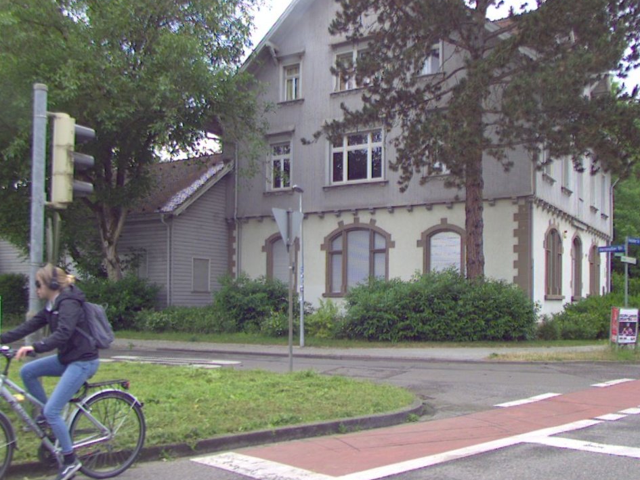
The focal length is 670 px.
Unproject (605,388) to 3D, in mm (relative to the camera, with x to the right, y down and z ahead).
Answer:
(4800, 2406, 11348)

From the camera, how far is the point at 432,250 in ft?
82.1

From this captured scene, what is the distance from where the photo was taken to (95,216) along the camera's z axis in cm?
2657

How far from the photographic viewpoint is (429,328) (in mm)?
19631

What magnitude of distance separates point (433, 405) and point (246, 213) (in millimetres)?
20185

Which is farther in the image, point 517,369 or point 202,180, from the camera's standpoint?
point 202,180

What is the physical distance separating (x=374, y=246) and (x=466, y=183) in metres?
5.90

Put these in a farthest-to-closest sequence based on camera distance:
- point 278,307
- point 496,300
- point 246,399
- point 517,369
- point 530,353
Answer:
point 278,307
point 496,300
point 530,353
point 517,369
point 246,399

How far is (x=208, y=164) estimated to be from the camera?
99.3 ft

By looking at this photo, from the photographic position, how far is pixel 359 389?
968 cm

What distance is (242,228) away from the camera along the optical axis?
29.6 metres

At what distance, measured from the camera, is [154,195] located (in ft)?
94.2

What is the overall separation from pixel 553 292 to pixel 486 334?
6441 mm

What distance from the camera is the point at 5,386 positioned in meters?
4.78

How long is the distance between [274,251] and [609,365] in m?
16.5

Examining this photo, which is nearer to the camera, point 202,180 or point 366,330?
point 366,330

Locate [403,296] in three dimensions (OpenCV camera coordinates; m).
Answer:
(2.50, 1.64, 20.08)

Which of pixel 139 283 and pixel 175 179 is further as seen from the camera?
pixel 175 179

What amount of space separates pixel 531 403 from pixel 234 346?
36.3ft

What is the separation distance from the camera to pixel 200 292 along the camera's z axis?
92.5 ft

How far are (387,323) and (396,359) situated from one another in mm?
3090

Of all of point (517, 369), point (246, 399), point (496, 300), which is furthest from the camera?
point (496, 300)

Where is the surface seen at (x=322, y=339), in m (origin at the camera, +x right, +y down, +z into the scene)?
(0.07, 2.93, 20.43)
